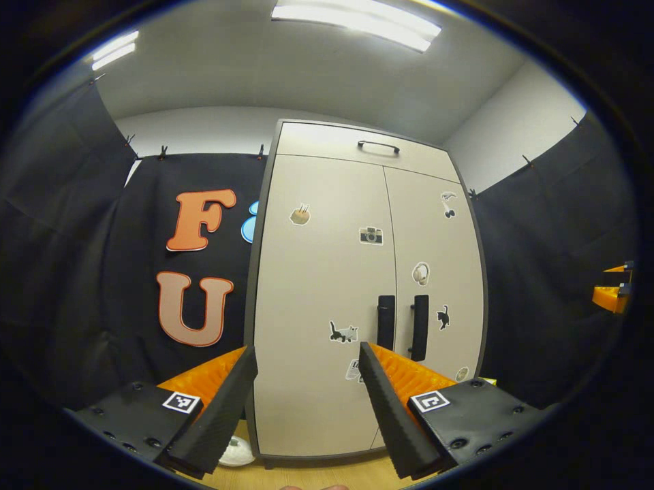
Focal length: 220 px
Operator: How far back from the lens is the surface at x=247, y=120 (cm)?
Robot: That's 166 cm.
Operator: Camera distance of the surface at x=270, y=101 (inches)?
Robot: 68 in or so.
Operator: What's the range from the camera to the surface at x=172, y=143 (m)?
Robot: Estimated at 1.42 m.
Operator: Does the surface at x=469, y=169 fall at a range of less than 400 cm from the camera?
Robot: yes
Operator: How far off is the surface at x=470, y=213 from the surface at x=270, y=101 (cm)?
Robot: That's roughly 222 cm.
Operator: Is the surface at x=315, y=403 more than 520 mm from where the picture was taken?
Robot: no
